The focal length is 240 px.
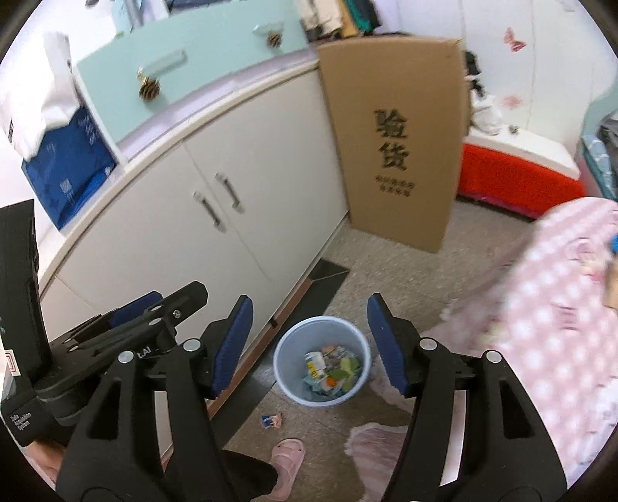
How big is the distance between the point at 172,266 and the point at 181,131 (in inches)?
11.54

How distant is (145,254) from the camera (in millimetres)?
404

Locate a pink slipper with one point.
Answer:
[287, 459]

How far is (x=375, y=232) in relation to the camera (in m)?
1.063

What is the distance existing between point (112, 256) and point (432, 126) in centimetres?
84.7

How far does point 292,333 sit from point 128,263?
44.0cm

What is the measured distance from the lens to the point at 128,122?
358 mm

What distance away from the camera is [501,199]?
2.876ft

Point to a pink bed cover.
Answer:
(559,328)

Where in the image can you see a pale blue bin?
(304, 397)

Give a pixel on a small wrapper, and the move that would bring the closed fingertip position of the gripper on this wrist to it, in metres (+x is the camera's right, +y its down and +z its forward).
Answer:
[271, 419], offset (-0.135, 0.589, 0.505)

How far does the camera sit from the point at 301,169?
74.5 centimetres

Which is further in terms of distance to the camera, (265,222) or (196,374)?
(265,222)

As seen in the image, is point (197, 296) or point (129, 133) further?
point (129, 133)

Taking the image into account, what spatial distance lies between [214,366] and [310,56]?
0.988 m

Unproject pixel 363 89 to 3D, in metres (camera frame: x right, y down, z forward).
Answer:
(0.157, -0.442, 0.596)

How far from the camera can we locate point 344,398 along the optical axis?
0.449 meters

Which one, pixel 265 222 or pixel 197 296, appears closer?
pixel 197 296

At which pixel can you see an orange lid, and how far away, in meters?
(330,382), 0.636 meters

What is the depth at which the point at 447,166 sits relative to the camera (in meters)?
0.637

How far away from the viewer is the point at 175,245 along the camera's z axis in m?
0.461

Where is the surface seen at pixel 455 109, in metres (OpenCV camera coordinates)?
(0.395, -0.348, 0.487)
